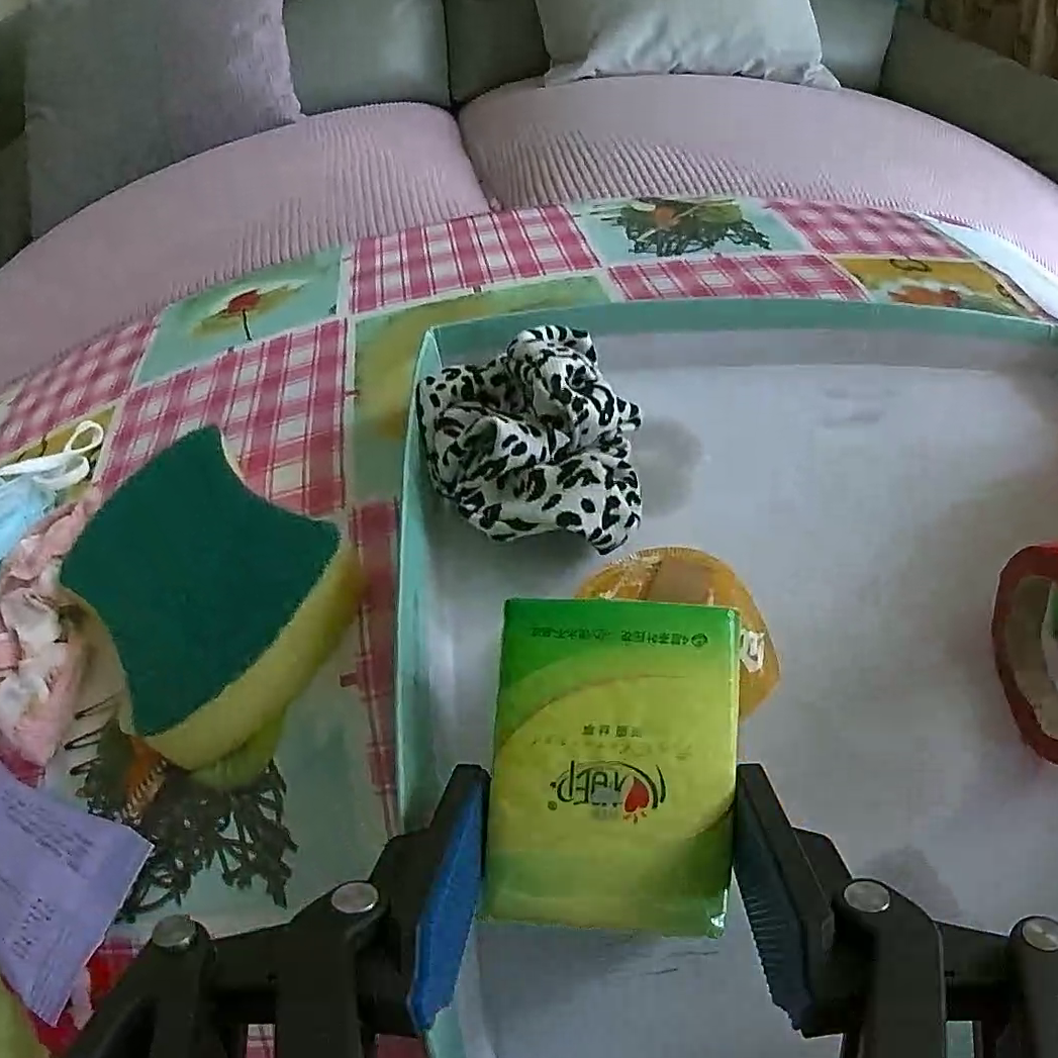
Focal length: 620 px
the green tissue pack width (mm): 45
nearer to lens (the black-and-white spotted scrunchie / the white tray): black-and-white spotted scrunchie
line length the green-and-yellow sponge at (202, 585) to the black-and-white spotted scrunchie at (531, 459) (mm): 94
